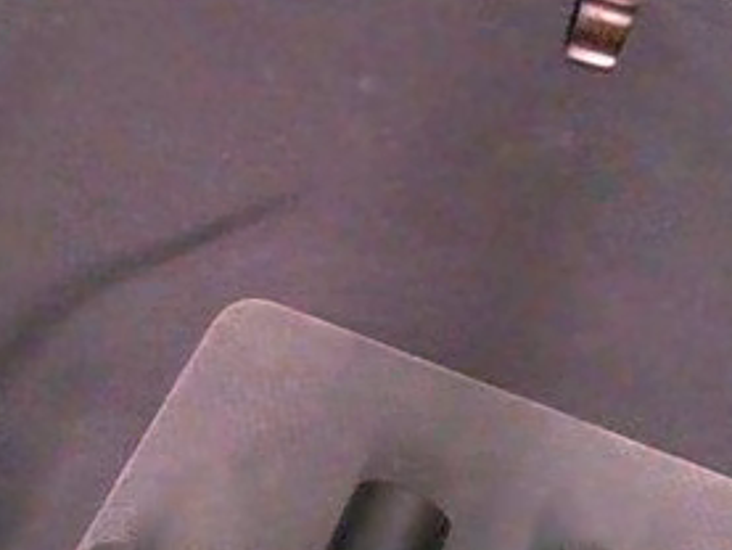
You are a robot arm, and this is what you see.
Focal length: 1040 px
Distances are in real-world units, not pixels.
Between point [289, 138] and point [400, 286], how far is it?
about 2.1 in
Given point [218, 445] and point [606, 167], return the one farther from the camera.
point [606, 167]
Does the camera see point [218, 234] at a greater distance than point [83, 530]? Return a boolean.
true
How far off is point [400, 286] from whoever took this picture?
about 9.4 in
